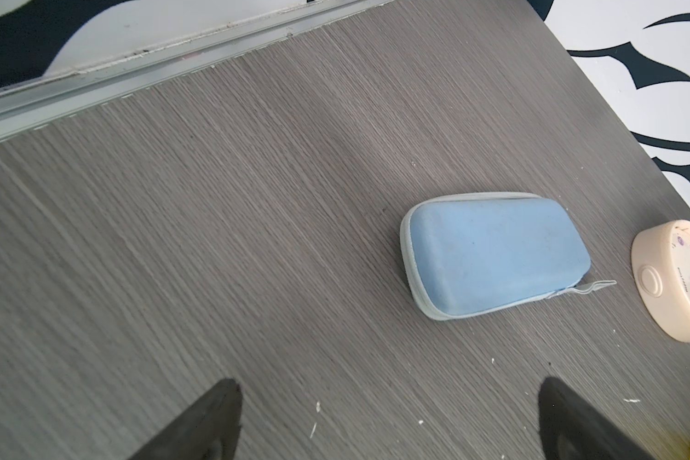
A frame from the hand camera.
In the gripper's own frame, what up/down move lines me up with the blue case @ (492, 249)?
Down: 2.2 cm
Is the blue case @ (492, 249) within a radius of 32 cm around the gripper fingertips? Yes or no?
Yes
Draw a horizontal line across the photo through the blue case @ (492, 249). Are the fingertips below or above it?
Below
